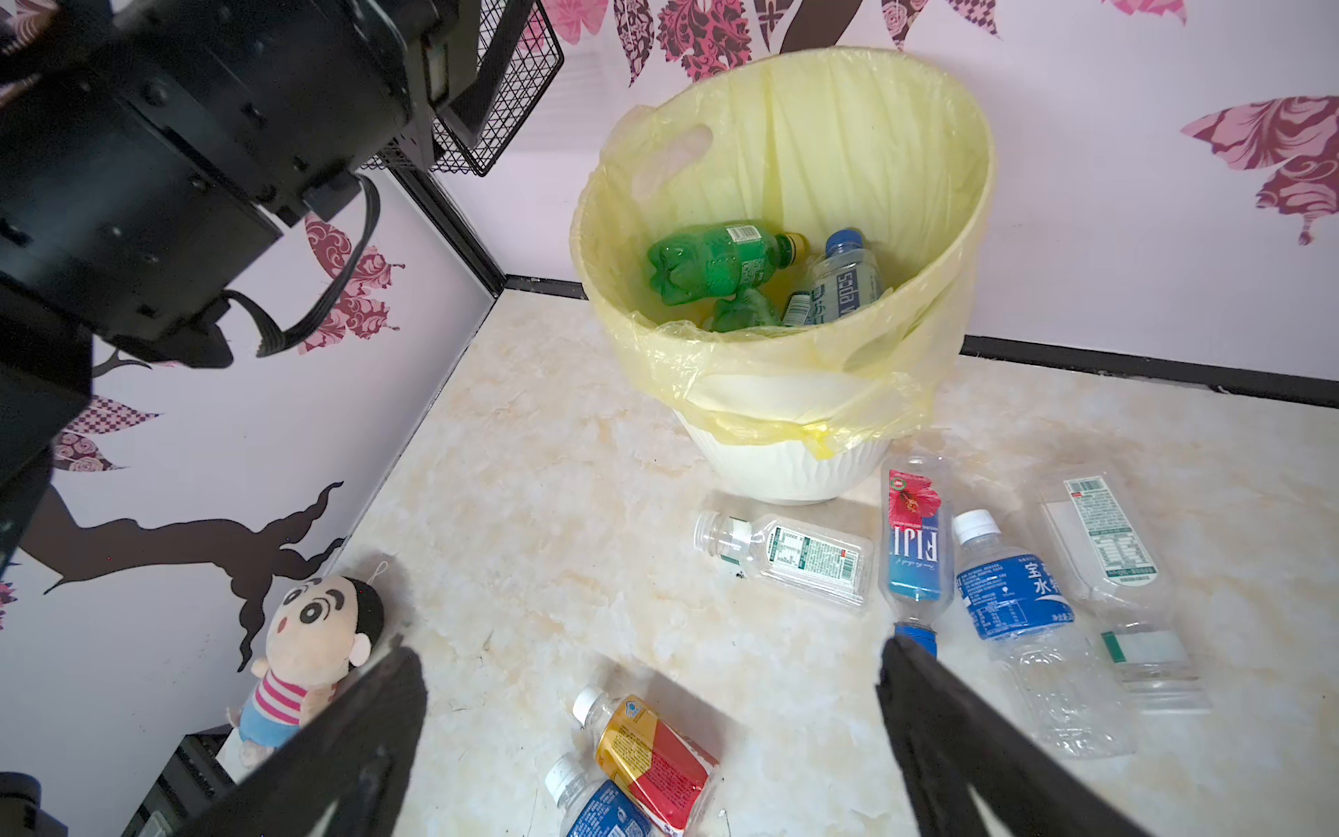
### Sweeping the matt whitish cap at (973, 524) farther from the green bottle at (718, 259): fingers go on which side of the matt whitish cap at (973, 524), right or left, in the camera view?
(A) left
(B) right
(A)

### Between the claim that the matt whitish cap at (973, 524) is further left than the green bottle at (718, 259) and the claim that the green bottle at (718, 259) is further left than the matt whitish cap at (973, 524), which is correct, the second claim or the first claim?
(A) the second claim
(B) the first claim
(A)

